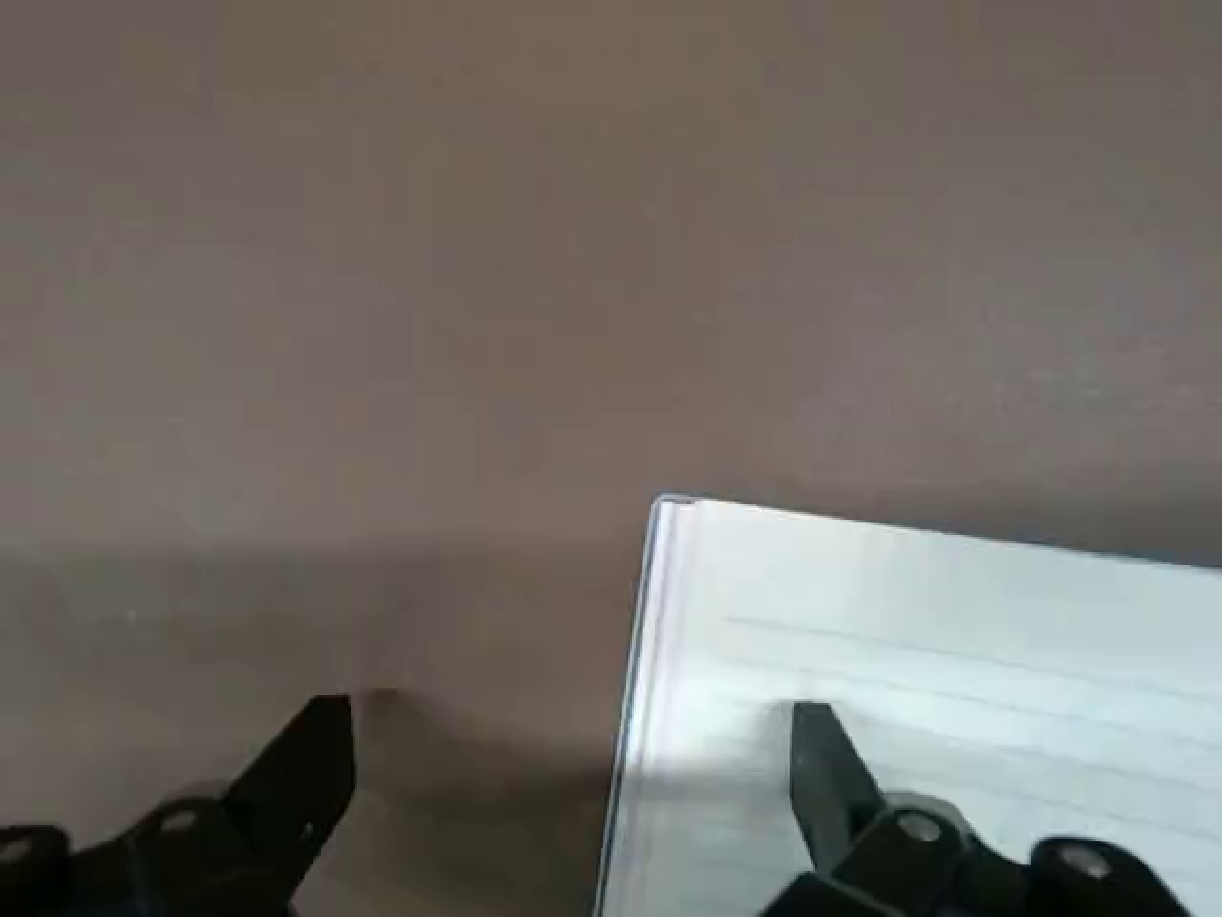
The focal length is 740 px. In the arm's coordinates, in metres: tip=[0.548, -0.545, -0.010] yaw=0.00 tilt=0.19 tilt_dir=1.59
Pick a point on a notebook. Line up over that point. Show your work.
Notebook: pixel (1028, 686)
Spot straight below the gripper: (575, 709)
Error right in the image ≈ 0.087 m
Error up in the image ≈ 0.008 m
Image right, in the arm's axes = (cos(yaw), sin(yaw)) = (cos(0.00), sin(0.00)) = (1.000, 0.000)
Image up, in the arm's axes = (-sin(yaw), cos(yaw)) = (0.000, 1.000)
Move = error right × image right + error up × image up = 0.087 × (1.000, 0.000) + 0.008 × (0.000, 1.000) = (0.087, 0.008) m
Target = tip + move = (0.548, -0.545) + (0.087, 0.008) = (0.635, -0.537) m
Distance to move = √(0.087² + 0.008²) = 0.087 m
Lined up already (within 0.02 m)? 0.087 ≥ 0.02, so no
